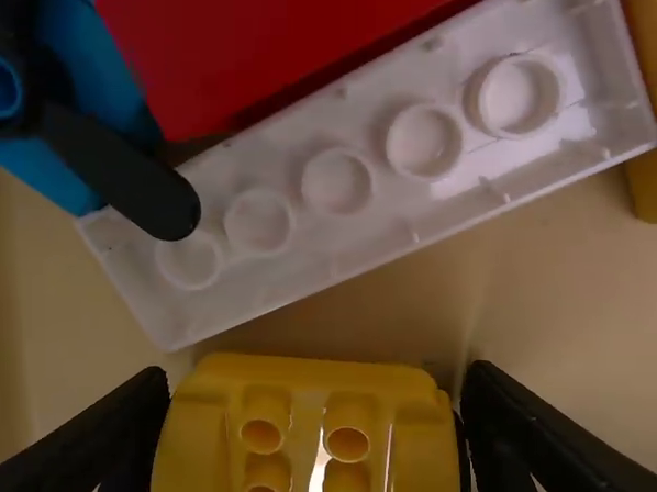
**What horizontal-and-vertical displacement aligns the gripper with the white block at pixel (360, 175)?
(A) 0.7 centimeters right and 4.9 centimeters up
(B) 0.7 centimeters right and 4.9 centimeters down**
(A)

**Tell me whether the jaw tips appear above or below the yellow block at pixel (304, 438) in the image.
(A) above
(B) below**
(A)

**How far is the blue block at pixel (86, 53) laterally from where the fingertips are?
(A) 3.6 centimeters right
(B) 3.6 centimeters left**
(B)

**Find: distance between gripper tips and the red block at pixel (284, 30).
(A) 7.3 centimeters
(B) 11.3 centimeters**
(A)

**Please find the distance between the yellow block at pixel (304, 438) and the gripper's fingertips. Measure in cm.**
1.5 centimeters.

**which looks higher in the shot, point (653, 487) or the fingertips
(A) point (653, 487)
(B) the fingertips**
(B)

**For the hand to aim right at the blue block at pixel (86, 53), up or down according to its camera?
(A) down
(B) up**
(B)

